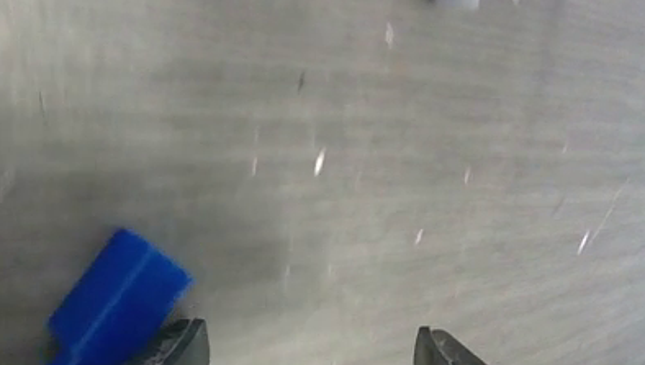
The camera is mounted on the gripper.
What's the straight distance from pixel 18,262 over to pixel 139,277?
A: 0.01 meters
B: 0.02 meters
Answer: B
Note to self: check how much farther pixel 568,45 is from the camera than pixel 18,262.
A: 0.11 meters
B: 0.07 meters
C: 0.05 meters
Answer: A
Now find how far pixel 174,318 is from pixel 483,341.
A: 0.07 meters
B: 0.28 meters
C: 0.03 meters
D: 0.14 meters
Answer: D
Find the depth of pixel 174,318.
A: 0.14 meters
B: 0.07 meters
Answer: A
Which is the more distant of pixel 139,277 and pixel 323,149?
A: pixel 323,149
B: pixel 139,277
Answer: A
Is pixel 94,339 in excess of 0.06 meters from the lens?
A: No
B: Yes
Answer: B
Range to pixel 483,341?
A: 0.24 meters
B: 0.40 meters
C: 0.15 meters
Answer: A
